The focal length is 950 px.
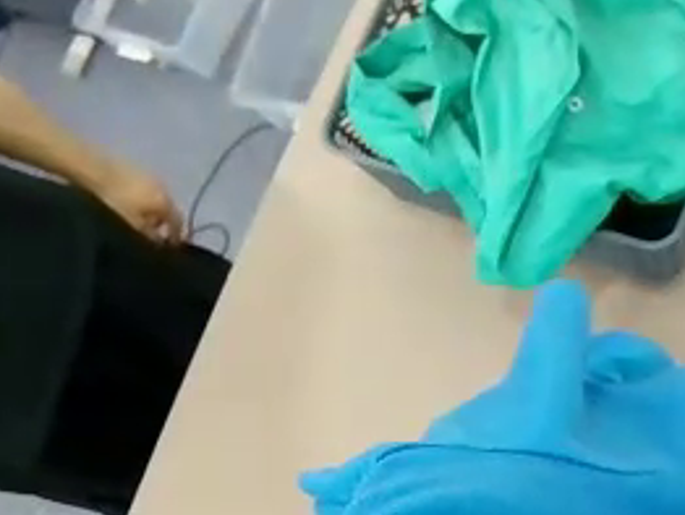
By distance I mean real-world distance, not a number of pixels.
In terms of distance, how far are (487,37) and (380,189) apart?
0.273 meters

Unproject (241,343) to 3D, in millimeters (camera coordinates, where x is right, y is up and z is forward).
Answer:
(-95, -80, 885)

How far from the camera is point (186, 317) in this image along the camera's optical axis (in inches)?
44.10

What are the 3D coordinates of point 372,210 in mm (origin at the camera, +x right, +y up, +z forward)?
(27, 44, 873)

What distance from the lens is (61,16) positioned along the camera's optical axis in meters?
2.378

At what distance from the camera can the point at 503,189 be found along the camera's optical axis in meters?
0.636

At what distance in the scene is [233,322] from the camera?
895 millimetres

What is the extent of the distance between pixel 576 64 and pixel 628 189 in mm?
98

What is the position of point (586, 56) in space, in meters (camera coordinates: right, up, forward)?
(0.157, 0.134, 0.600)

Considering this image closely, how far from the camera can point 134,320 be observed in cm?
103.4

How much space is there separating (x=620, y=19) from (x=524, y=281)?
19.3 centimetres

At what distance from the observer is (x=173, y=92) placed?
2208 mm

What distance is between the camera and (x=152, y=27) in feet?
7.320

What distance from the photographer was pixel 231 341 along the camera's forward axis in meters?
0.890

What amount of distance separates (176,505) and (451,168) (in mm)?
416

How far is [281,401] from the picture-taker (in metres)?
0.852

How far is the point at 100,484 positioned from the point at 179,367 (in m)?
0.174
